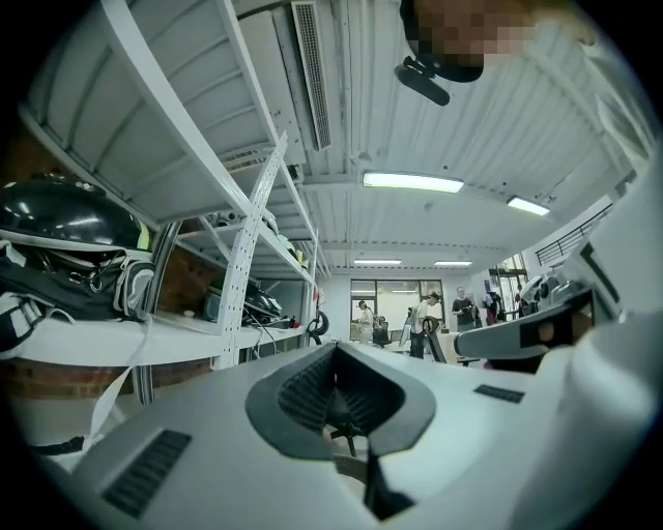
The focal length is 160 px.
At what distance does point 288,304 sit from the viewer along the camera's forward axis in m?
1.448

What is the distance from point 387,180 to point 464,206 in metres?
1.857

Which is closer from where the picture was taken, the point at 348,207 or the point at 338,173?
the point at 338,173

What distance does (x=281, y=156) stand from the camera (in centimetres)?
68.2

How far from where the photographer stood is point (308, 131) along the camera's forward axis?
3.833 ft

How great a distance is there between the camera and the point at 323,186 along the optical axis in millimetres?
1876

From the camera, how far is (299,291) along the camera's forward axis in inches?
58.84

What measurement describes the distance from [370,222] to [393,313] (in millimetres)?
3366

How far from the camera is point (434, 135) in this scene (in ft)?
3.961

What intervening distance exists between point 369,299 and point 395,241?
2.332 m

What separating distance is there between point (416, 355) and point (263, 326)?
2905 millimetres

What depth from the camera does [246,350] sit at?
1259 millimetres

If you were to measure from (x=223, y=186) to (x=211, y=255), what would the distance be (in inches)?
31.06

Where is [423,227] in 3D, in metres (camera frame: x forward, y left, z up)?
(2.906, -1.900, 0.810)

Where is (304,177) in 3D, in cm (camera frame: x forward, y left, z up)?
(194.1, 36.8, 121.1)

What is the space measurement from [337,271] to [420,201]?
3.667 meters

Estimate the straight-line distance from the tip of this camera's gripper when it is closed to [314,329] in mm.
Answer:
1155

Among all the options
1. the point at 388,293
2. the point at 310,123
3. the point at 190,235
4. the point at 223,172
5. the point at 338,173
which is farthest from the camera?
the point at 388,293

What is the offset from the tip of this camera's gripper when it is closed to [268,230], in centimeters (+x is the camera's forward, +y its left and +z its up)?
(52.8, 27.6, 20.9)

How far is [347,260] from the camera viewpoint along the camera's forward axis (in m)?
4.781

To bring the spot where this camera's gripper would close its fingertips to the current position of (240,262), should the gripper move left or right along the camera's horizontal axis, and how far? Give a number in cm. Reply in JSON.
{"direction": "left", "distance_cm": 28.6}

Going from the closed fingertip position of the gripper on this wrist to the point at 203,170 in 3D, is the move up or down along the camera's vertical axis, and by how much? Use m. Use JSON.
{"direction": "up", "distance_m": 0.283}

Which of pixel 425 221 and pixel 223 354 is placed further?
pixel 425 221

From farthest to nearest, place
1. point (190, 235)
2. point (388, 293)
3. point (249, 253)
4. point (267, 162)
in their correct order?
point (388, 293)
point (190, 235)
point (267, 162)
point (249, 253)

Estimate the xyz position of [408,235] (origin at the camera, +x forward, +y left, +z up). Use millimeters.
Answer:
(3268, -1743, 695)

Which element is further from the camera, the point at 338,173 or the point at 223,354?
the point at 338,173

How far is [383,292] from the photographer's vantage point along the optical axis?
512.3 centimetres
